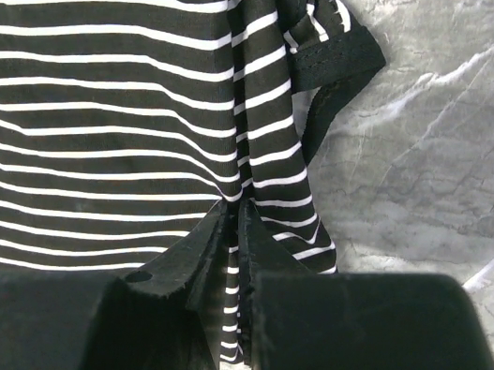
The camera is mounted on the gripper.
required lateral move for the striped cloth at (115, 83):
left
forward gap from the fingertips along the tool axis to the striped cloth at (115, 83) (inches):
0.9
